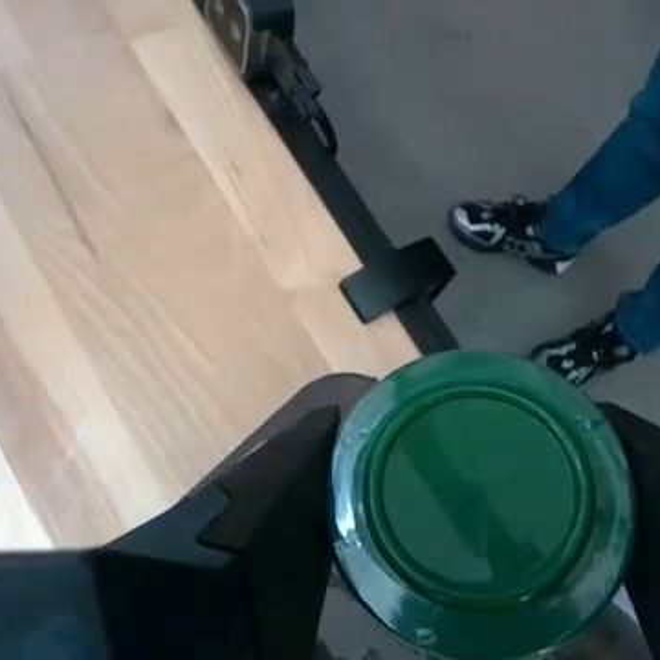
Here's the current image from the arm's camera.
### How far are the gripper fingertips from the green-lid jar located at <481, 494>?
0.028 m.

